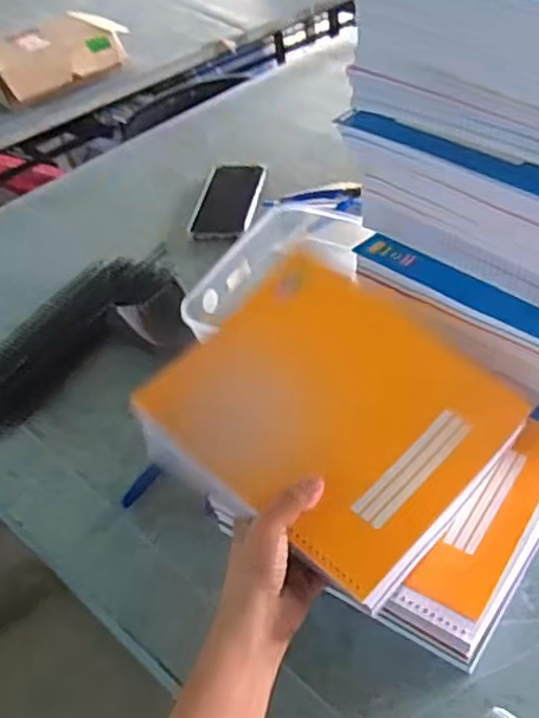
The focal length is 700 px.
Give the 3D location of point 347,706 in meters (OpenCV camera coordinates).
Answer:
(0.060, 0.266, 0.514)

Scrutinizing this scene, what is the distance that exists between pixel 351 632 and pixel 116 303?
507 mm

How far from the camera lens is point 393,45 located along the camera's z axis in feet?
1.653

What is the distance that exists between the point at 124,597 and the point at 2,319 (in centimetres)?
41.8

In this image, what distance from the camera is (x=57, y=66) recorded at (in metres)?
1.649

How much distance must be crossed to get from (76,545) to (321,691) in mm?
283

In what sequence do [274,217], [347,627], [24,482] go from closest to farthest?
[347,627]
[24,482]
[274,217]

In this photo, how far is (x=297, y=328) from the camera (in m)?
0.615

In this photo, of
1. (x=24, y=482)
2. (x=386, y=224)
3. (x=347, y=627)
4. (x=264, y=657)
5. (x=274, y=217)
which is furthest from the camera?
(x=274, y=217)

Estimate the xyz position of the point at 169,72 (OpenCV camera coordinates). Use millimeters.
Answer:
(-225, -682, 1807)

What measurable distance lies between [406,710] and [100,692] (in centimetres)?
87.7

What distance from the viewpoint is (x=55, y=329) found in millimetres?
858

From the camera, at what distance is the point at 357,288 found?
613 millimetres

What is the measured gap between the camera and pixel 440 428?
51.4 cm

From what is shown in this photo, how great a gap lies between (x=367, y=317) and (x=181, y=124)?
2.468 ft

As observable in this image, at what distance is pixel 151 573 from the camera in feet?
2.163

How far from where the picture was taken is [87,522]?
2.249ft

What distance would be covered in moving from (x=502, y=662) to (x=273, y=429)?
267 mm

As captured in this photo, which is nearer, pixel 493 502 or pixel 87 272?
pixel 493 502

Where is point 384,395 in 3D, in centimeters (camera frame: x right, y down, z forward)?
(10.3, 3.3, 61.3)

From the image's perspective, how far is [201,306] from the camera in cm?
80.2

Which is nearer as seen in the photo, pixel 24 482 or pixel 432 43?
pixel 432 43

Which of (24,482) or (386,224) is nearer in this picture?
(386,224)
